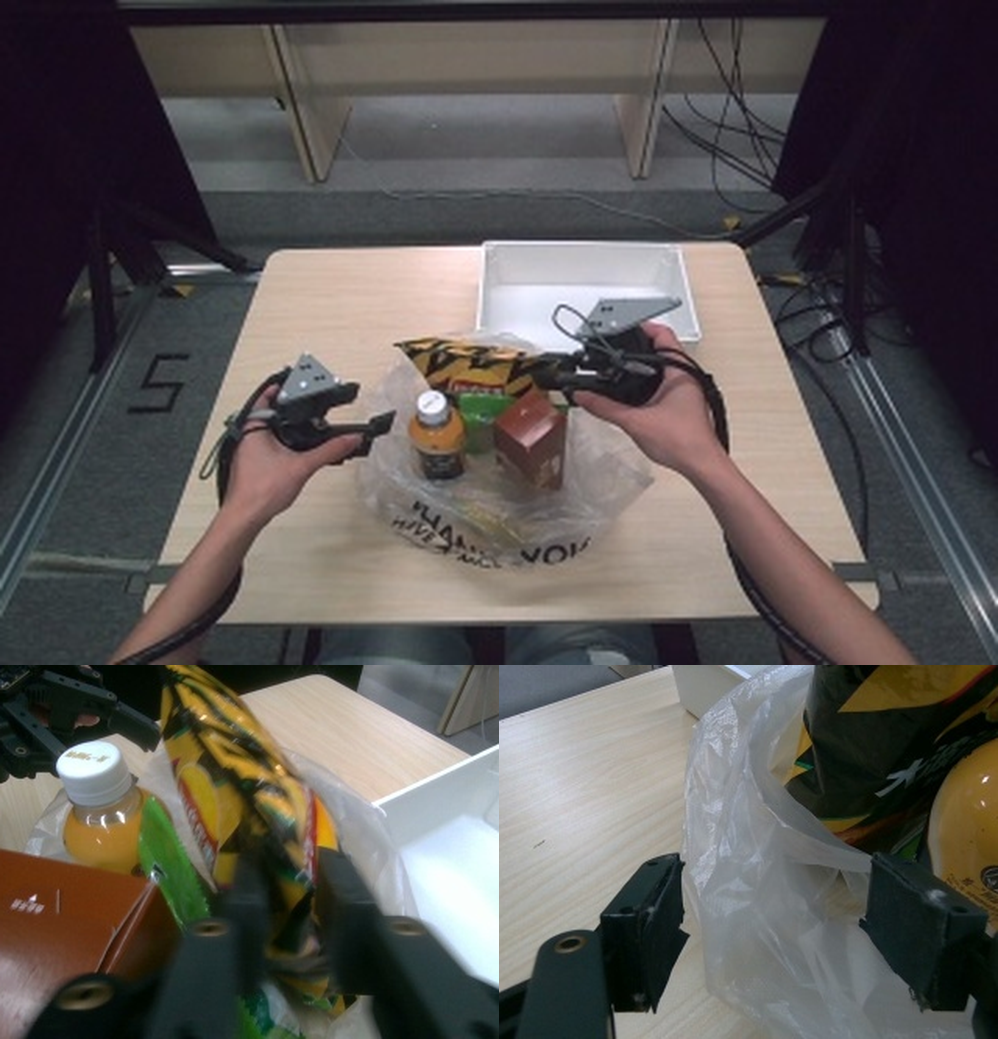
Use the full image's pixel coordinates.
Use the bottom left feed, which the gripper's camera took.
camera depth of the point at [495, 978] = 0.247m.
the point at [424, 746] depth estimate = 0.445m.
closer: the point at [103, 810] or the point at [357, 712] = The point at [103, 810].
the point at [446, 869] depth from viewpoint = 0.312m.
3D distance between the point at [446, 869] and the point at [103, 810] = 0.297m.
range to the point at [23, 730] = 0.217m.
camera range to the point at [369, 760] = 0.427m.
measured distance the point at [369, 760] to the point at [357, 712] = 0.126m.
